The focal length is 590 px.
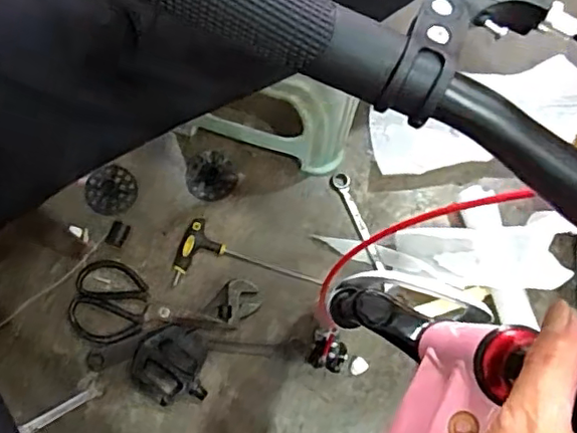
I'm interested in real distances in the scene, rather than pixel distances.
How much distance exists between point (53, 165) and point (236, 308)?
357mm

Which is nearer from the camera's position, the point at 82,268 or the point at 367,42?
the point at 367,42

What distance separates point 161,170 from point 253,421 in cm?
38.0

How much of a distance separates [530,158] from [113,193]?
2.264 feet

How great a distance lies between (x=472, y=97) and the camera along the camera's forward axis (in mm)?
257

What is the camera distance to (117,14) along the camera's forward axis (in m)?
0.528

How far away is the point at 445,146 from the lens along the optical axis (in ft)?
2.996

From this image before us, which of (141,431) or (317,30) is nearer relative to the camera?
(317,30)

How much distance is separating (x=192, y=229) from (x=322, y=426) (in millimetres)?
321

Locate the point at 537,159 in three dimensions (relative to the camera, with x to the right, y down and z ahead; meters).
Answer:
(0.104, -0.024, 0.266)

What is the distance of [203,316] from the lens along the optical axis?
808 millimetres

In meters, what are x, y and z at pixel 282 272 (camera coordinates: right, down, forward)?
(-0.012, 0.081, 0.847)

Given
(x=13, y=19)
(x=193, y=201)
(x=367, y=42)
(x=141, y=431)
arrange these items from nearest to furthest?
1. (x=367, y=42)
2. (x=13, y=19)
3. (x=141, y=431)
4. (x=193, y=201)

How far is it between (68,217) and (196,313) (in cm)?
23.2

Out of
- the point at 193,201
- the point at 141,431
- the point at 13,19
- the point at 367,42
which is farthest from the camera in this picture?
the point at 193,201

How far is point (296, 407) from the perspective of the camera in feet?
2.635

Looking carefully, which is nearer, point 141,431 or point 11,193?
point 11,193

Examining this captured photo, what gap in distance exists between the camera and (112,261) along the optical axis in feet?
2.699

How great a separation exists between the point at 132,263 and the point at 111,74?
346 mm

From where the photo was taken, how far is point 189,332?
799 mm

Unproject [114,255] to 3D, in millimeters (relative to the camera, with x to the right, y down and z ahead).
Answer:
(-252, 57, 826)

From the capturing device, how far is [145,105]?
1.918 feet

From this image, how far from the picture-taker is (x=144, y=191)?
33.80 inches
